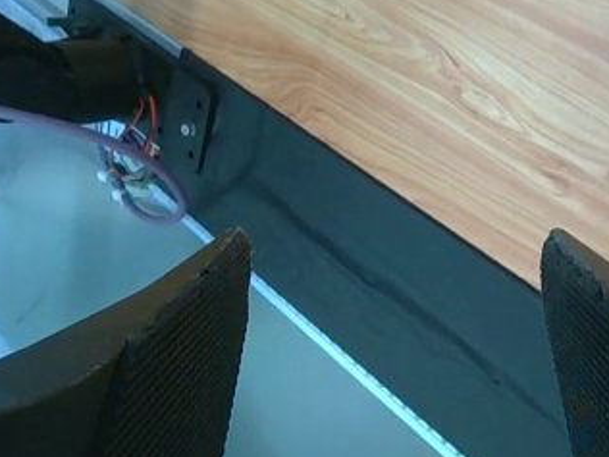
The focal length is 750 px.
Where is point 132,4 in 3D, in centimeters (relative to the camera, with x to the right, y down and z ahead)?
(-13.4, -17.4, 58.5)

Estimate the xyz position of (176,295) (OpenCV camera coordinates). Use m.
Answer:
(-0.017, 0.009, 0.107)

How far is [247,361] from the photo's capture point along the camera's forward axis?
1.887ft

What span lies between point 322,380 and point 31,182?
0.419 meters

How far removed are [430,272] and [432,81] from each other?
108 millimetres

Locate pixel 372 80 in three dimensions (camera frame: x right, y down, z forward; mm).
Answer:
(39, -85, 422)

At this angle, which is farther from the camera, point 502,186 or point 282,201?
point 282,201

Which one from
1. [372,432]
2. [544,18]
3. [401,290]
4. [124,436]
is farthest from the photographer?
[372,432]

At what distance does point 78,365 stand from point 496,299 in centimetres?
33.6

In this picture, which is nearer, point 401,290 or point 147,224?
point 401,290

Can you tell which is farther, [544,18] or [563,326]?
[544,18]

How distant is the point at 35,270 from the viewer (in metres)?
0.828

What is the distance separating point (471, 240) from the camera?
1.312 feet

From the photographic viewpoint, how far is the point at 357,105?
436 mm

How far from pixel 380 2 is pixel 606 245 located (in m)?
0.179

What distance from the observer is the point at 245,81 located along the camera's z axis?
50.7 cm

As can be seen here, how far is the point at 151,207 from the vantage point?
0.625 meters

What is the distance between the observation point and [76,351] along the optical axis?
0.293 feet

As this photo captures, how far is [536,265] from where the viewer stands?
373 millimetres

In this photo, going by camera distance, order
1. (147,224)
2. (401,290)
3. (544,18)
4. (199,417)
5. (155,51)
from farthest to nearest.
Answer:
(147,224) > (155,51) > (401,290) > (544,18) > (199,417)

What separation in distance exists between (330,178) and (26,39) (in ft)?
0.720

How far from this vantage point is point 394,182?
43.1 cm
